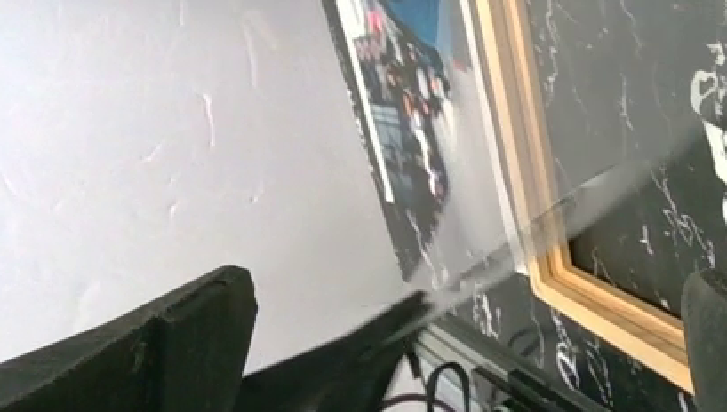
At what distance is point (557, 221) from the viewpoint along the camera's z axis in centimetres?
45.0

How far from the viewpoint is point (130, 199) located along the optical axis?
841 mm

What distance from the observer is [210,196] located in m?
0.86

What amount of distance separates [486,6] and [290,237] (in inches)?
19.33

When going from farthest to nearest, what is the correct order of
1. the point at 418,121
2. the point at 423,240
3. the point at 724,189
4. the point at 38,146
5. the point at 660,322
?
the point at 38,146, the point at 423,240, the point at 418,121, the point at 660,322, the point at 724,189

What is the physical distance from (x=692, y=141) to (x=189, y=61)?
2.052ft

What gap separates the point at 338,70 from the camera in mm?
872

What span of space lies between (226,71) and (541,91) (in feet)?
1.61

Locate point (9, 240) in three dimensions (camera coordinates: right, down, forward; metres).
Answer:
(-0.337, 0.033, 0.819)

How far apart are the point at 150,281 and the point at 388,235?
258 mm

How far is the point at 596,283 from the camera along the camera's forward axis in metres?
0.43

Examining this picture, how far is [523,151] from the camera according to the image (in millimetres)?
440

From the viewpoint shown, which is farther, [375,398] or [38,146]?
[38,146]

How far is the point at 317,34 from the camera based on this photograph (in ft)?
2.83

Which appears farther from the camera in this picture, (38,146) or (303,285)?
(303,285)

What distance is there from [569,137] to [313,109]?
0.49 metres

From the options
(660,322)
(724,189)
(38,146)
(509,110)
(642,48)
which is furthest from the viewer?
(38,146)

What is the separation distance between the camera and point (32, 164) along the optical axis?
0.82m

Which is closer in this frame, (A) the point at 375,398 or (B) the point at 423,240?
(A) the point at 375,398

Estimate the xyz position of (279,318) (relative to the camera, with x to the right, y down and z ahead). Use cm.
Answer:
(-8.9, 12.5, 89.2)

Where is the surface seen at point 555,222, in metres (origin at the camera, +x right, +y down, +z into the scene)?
(0.115, 0.010, 0.450)

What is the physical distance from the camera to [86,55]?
2.680ft

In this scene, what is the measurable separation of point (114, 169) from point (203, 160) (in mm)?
85
